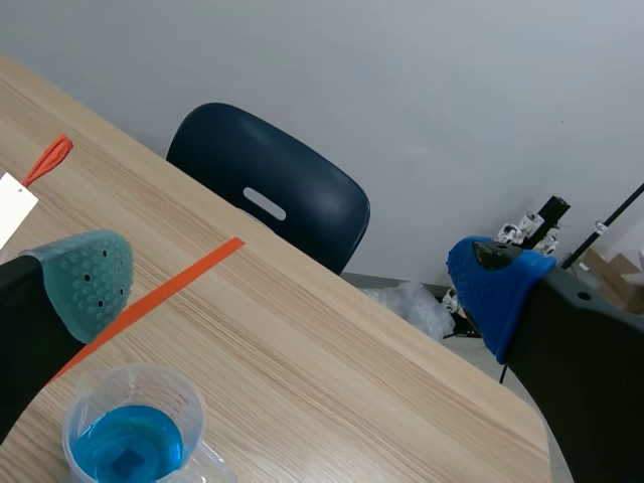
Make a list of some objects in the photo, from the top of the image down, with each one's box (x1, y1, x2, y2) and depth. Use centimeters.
- dark blue chair: [167, 104, 370, 274]; 79.8 cm
- white tag: [0, 173, 37, 250]; 33.3 cm
- orange tape strip: [52, 237, 245, 380]; 44.7 cm
- cardboard box: [583, 249, 644, 314]; 200.0 cm
- clear plastic bag: [363, 282, 455, 341]; 190.3 cm
- clear plastic measuring cup: [62, 364, 235, 483]; 31.2 cm

